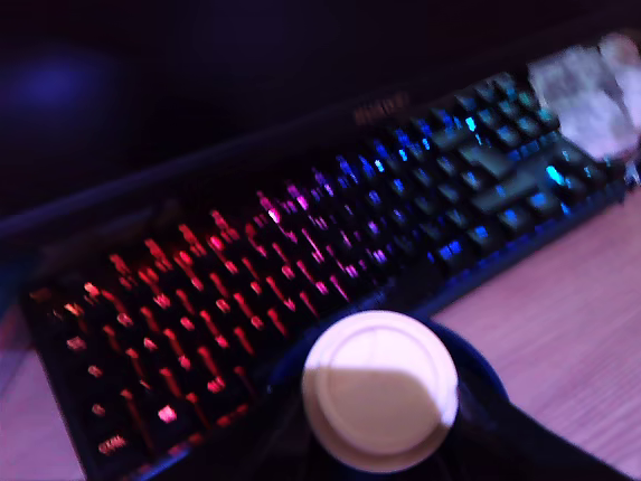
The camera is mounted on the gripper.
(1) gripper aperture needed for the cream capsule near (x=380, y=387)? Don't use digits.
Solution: Four centimetres.
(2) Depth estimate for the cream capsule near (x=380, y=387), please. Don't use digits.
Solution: Eleven centimetres.
